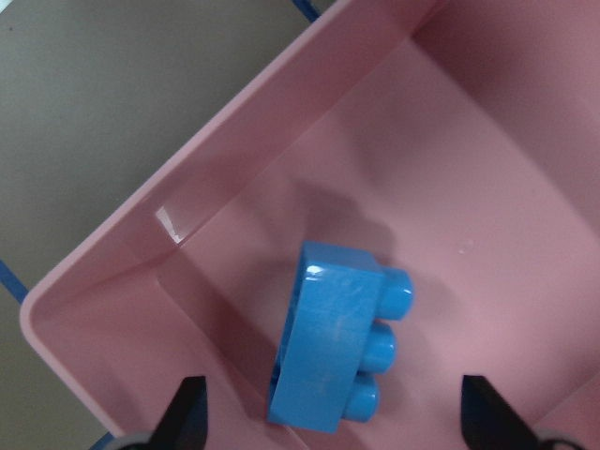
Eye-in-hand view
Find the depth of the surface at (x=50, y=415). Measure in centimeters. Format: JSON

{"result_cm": 28}

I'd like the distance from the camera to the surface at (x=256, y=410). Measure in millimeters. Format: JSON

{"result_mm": 250}

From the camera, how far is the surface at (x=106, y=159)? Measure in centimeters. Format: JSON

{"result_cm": 27}

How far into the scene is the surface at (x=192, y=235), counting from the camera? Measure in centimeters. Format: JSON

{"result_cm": 26}

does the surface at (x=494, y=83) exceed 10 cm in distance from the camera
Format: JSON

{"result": true}

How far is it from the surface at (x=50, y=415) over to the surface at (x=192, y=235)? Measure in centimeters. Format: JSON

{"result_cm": 15}

